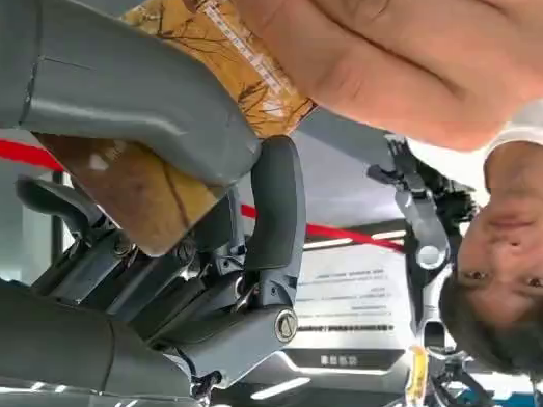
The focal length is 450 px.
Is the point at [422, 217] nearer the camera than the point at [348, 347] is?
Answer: Yes.
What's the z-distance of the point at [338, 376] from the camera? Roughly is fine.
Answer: 7.8 m.
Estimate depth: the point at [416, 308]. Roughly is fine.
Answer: 1.7 m.
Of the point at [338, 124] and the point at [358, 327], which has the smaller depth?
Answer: The point at [338, 124].
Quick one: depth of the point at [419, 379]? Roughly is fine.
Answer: 1.8 m.
